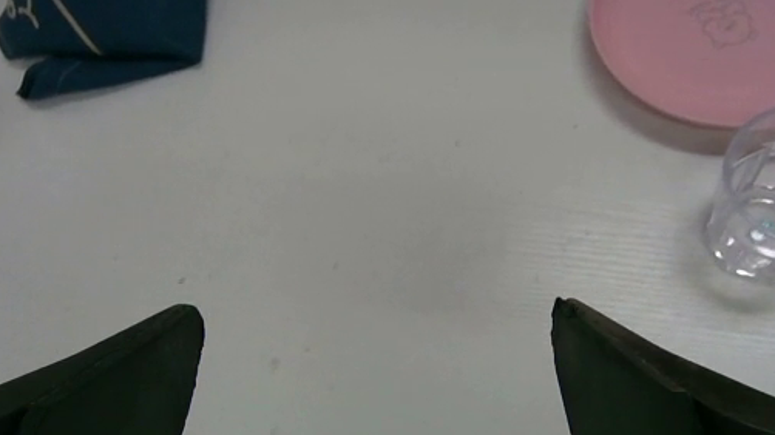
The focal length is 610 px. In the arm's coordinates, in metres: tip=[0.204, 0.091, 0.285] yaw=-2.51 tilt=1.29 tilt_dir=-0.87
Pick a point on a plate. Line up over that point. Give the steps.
Plate: at (741, 0)
Where the gripper would land: (492, 426)
Error right in the picture ≈ 0.204 m
Error up in the picture ≈ 0.289 m
Picture right, in the arm's axes = (cos(yaw), sin(yaw)) = (cos(-2.51), sin(-2.51)) = (-0.807, -0.590)
Picture up, in the arm's axes = (-sin(yaw), cos(yaw)) = (0.590, -0.807)
Move = error right × picture right + error up × picture up = 0.204 × (-0.807, -0.590) + 0.289 × (0.590, -0.807) = (0.006, -0.354) m
Target = tip + move = (0.204, 0.091) + (0.006, -0.354) = (0.210, -0.263) m
Length of the move = √(0.006² + (-0.354)²) = 0.354 m
Lined up before moving (within 0.02 m)? 0.354 ≥ 0.02, so no
